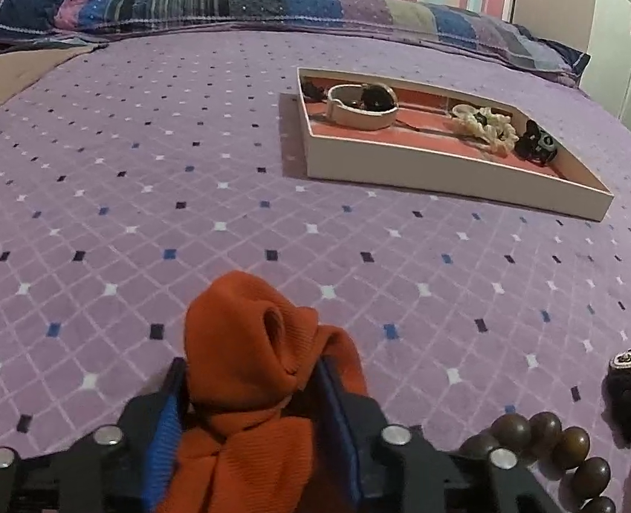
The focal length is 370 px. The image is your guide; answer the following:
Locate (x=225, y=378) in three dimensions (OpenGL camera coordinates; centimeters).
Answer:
(-2.2, -3.1, -9.0)

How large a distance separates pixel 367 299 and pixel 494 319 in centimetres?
7.5

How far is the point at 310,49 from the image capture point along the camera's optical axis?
718 mm

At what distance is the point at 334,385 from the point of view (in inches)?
3.80

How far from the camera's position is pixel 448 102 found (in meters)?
0.475

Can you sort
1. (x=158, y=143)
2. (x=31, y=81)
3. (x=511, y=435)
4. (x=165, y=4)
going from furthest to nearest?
(x=165, y=4), (x=31, y=81), (x=158, y=143), (x=511, y=435)

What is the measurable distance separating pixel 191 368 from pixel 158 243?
0.127m

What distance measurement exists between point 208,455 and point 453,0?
2.080m

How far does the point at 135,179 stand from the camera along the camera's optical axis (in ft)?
0.812

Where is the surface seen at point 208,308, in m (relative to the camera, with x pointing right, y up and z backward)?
(-0.027, -0.013, -0.091)

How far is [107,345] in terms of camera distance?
0.142 metres

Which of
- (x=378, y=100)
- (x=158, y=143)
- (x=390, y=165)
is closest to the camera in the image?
(x=390, y=165)

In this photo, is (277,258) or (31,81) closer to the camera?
(277,258)

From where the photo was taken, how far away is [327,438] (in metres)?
0.088

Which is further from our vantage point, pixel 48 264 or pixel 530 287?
pixel 530 287

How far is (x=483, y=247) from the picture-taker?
0.241 metres

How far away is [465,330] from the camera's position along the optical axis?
7.13 inches

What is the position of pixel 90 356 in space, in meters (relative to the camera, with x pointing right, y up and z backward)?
(-0.096, -0.044, -0.136)

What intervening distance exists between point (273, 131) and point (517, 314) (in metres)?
0.264

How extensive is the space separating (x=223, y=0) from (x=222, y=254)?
100.5 centimetres

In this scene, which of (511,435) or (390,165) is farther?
(390,165)

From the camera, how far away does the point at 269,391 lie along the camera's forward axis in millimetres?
93

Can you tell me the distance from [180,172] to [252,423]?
8.56 inches
